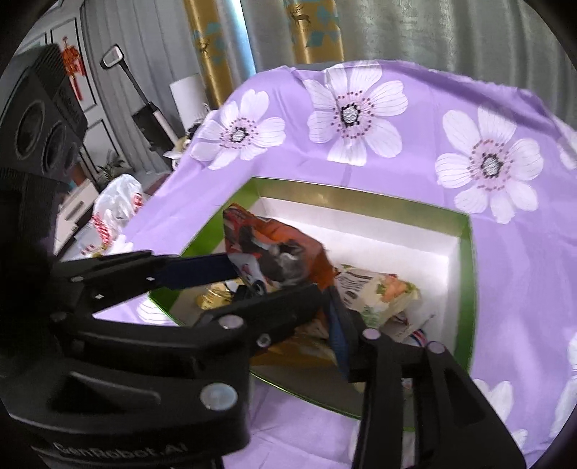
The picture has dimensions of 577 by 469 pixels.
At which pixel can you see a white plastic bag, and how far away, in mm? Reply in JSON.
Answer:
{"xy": [115, 202], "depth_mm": 604}

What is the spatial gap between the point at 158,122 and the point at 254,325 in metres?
1.383

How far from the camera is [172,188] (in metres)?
0.458

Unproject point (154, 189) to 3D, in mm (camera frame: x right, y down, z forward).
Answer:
(-1036, -354, 1449)

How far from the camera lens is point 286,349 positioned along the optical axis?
15.7cm

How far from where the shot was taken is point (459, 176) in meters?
0.309

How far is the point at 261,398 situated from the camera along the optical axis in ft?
0.534

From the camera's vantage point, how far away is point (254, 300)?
7.5 centimetres

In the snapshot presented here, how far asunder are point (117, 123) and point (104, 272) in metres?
2.360

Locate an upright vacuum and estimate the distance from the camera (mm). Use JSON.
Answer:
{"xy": [148, 106], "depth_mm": 908}

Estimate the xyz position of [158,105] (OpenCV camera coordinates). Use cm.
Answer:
(-91.2, -90.4, 114.1)

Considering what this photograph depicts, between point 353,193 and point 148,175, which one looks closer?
point 353,193

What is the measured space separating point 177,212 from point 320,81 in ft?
1.263

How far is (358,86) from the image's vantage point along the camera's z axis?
355mm

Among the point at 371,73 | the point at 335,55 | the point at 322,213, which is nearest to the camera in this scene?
the point at 322,213

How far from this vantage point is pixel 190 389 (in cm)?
3.2

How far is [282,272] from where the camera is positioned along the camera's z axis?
10.9 centimetres

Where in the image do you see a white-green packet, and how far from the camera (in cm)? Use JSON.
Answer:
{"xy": [375, 292], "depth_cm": 14.4}

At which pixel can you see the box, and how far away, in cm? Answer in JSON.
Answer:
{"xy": [465, 289], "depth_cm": 14.4}

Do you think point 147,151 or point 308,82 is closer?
point 308,82

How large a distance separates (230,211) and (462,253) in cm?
21.9
